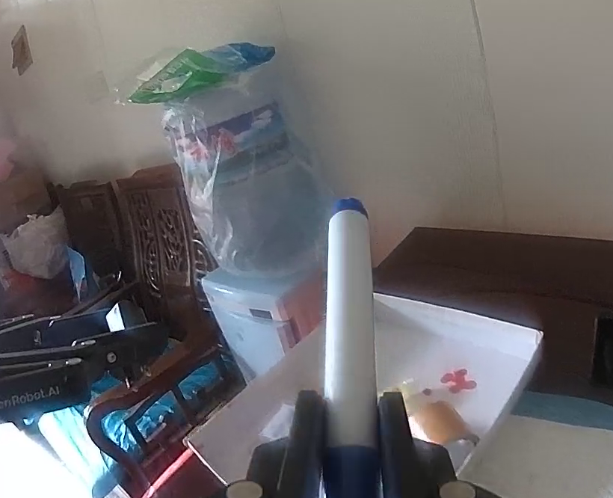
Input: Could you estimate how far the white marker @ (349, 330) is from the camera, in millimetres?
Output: 129 millimetres
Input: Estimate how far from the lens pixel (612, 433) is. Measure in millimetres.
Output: 321 millimetres
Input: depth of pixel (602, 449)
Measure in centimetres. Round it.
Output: 31 centimetres
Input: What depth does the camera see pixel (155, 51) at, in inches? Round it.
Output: 44 inches
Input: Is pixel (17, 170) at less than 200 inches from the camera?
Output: yes
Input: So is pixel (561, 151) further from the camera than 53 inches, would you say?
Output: no
